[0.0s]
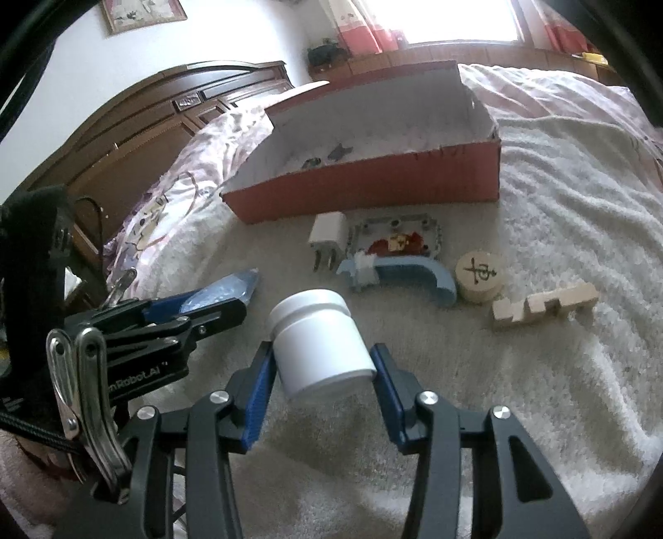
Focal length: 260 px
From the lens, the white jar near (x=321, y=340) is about 0.097 meters away.
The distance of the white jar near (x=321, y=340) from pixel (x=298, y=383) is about 0.019 meters.
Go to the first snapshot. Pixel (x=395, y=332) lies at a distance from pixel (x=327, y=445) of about 0.075 meters.
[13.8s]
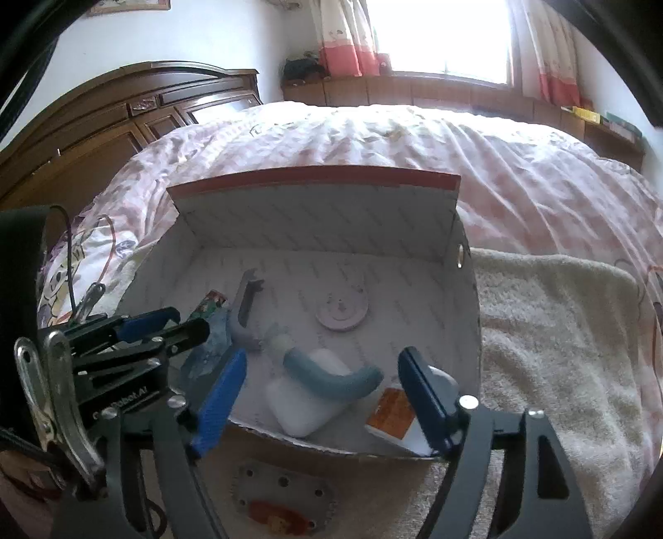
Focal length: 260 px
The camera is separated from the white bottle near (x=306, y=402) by 0.137 meters.
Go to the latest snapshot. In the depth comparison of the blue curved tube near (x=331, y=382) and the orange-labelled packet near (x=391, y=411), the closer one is the orange-labelled packet.
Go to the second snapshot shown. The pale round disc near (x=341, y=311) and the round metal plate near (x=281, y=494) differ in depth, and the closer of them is the round metal plate.
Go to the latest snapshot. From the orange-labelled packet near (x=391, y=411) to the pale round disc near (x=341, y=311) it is 0.095 meters.
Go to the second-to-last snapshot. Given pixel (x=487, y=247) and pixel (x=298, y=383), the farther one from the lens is pixel (x=487, y=247).
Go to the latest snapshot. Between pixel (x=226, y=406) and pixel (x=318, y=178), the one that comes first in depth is pixel (x=226, y=406).
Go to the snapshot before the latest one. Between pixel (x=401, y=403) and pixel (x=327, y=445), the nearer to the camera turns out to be pixel (x=401, y=403).
